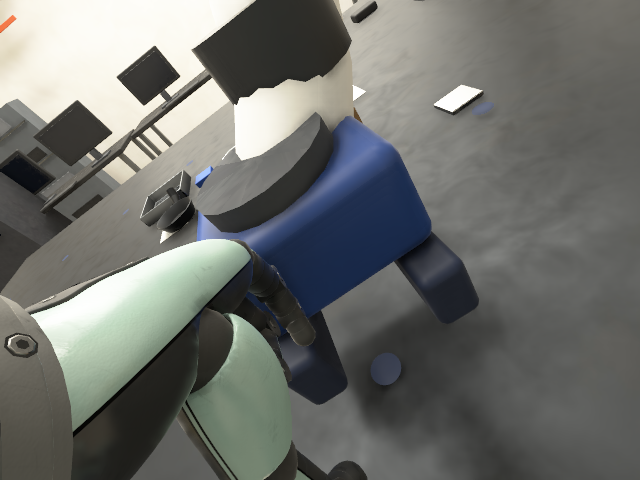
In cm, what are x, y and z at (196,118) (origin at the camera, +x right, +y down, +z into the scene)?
(-177.0, -174.1, 472.2)

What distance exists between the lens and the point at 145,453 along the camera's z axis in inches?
2.42

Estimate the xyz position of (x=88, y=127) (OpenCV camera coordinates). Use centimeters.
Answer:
(-188.2, -91.5, 267.9)

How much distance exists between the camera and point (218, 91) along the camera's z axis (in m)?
4.61

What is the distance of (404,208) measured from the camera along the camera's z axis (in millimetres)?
215

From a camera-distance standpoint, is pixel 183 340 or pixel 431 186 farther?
pixel 431 186

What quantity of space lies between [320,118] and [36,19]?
5336mm

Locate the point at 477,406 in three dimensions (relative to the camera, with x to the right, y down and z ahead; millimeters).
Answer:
(119, 126, 250)

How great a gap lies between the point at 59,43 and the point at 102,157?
7.645 ft

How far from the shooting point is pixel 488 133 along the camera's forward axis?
1.450ft

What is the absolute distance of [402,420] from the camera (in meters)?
0.27

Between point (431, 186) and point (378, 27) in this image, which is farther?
point (378, 27)

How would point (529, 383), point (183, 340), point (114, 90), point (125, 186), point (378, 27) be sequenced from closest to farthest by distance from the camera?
point (183, 340) < point (529, 383) < point (378, 27) < point (125, 186) < point (114, 90)

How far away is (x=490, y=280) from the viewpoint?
0.31 m

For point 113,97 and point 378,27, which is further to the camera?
point 113,97

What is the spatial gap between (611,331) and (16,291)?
1.79 metres

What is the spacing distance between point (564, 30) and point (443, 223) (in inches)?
15.58

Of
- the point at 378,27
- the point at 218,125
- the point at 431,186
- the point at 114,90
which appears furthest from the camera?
the point at 114,90

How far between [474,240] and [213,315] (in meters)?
0.32

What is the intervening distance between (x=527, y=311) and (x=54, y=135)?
11.245ft

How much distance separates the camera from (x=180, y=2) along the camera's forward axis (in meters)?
3.99

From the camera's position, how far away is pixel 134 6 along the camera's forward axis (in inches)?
153.30

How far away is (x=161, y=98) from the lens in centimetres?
447.3
